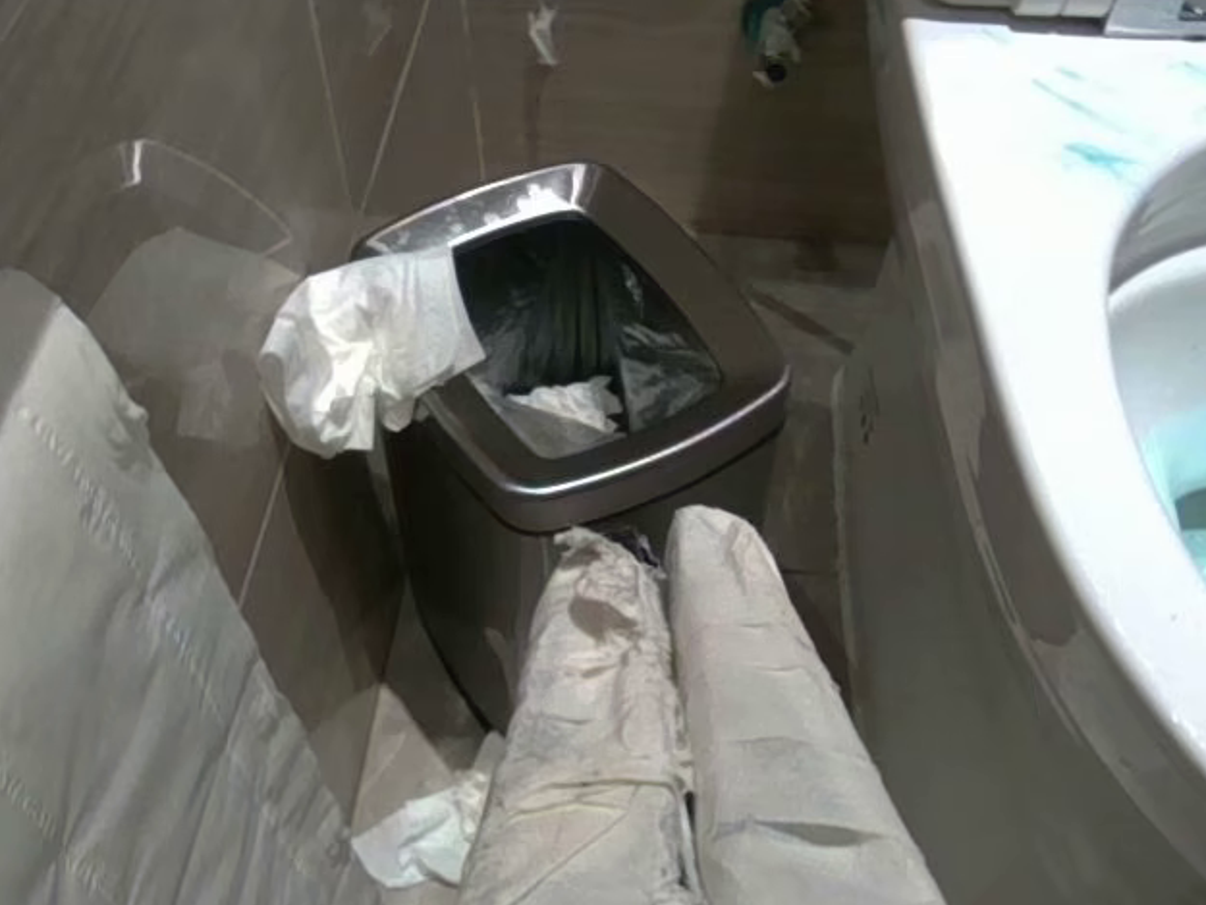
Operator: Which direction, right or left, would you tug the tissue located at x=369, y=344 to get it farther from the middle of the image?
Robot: left
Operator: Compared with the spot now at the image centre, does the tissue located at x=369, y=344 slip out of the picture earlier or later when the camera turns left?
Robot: later
